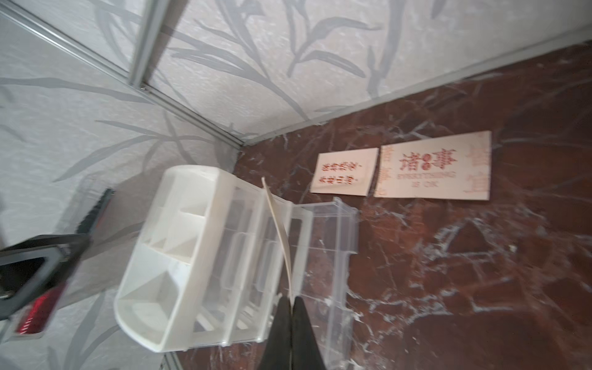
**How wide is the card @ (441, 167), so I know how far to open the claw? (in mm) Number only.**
91

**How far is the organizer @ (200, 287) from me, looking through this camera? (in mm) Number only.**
283

